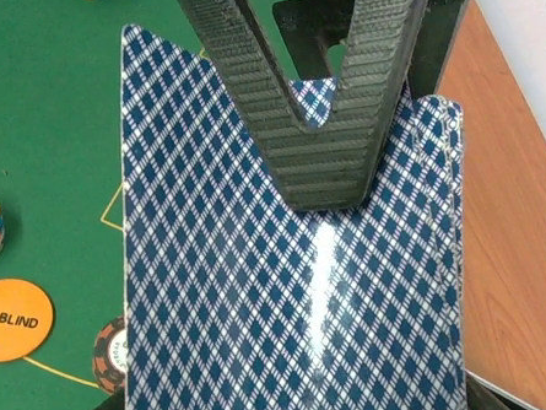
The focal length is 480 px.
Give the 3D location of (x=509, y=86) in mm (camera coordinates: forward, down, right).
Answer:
(599, -153, 305)

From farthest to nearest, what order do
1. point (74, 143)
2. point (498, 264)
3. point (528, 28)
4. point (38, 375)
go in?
1. point (528, 28)
2. point (498, 264)
3. point (74, 143)
4. point (38, 375)

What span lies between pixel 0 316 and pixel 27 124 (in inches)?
5.44

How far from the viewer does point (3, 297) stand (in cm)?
29.6

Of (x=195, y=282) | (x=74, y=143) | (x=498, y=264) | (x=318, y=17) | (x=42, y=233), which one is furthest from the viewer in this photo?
(x=498, y=264)

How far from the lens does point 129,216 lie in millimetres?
73

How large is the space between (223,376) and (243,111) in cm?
4.4

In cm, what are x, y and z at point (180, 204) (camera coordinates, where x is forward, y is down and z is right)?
(7.8, 0.0, -1.4)

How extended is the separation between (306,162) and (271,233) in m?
0.013

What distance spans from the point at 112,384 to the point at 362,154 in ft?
0.779

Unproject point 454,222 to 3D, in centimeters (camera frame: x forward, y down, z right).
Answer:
(7.9, 0.3, 3.1)

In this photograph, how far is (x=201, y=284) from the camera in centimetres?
7.5

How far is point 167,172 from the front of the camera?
0.257 ft

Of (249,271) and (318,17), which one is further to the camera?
(318,17)

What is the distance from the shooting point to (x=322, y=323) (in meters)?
0.075

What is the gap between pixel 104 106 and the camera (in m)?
0.381

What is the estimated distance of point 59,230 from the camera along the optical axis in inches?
12.88

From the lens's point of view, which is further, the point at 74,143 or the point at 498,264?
the point at 498,264

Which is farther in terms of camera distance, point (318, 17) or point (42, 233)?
point (42, 233)

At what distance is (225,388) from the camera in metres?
0.071

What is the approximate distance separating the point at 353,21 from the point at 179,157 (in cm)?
3.6

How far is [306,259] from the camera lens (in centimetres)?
7.9

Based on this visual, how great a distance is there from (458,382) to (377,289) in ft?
0.063
